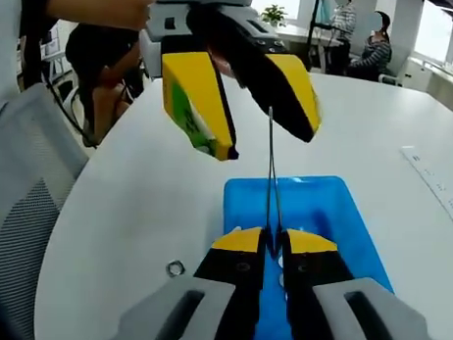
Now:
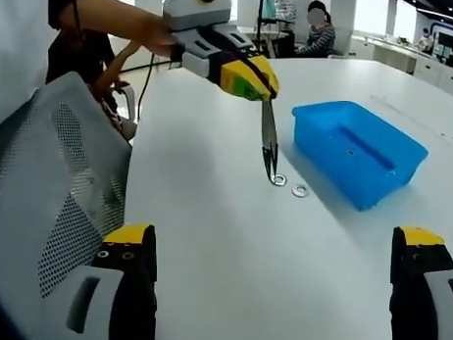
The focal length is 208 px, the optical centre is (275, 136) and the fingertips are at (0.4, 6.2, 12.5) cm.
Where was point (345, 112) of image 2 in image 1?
[329, 193]
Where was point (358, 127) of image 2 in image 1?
[338, 221]
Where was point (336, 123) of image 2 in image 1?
[312, 208]
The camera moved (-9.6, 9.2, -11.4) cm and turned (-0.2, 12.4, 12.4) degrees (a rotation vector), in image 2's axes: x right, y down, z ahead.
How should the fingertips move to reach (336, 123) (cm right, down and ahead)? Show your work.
Match in image 1: (312, 208)
Lens distortion: small
Without the rotation = (312, 208) rotated by (0.2, -12.4, -12.4) degrees = (281, 201)
Shift in y = 201 − 123 = 78 px
Pixels from centre = 201 − 136 = 65 px
Depth = (focal length × move down − pixels from centre × move ahead) / shift = (208 × 9.2 − 65 × (-11.4)) / 78 = (1913.6 − (-741)) / 78 = 2654.6 / 78 = 34.0 cm
Right of the camera ≈ 10.3 cm
Down from the camera ≈ -2.1 cm
Offset = (right, down, depth) − fingertips = (10.3, -2.1, 34.0) − (0.4, 6.2, 12.5) = (9.9, -8.3, 21.5) cm
Would closing now pinch that exact spot? no
